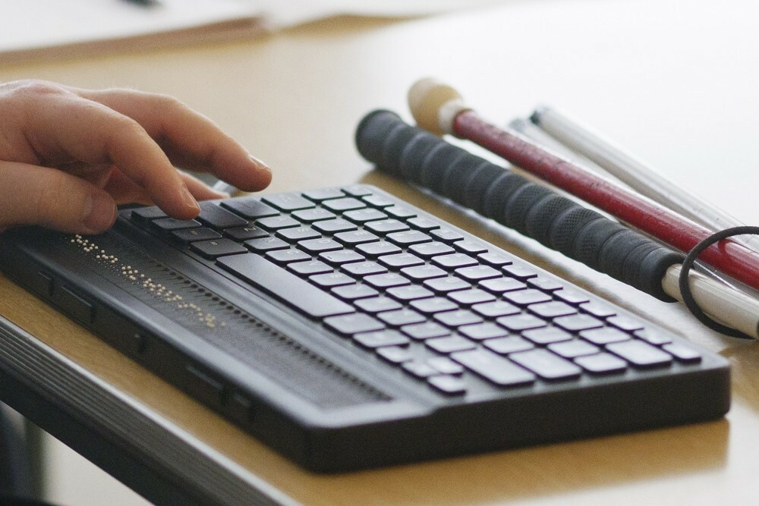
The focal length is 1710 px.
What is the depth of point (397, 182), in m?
1.012
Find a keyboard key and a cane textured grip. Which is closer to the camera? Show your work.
Keyboard key: pixel (283, 285), depth: about 75.4 cm
Cane textured grip: pixel (515, 201), depth: about 89.9 cm
Depths: 75.4 < 89.9
Closer to the camera: keyboard key
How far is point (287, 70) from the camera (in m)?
1.314
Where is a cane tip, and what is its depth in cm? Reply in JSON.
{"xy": [433, 105], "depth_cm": 103.2}
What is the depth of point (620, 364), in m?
0.689
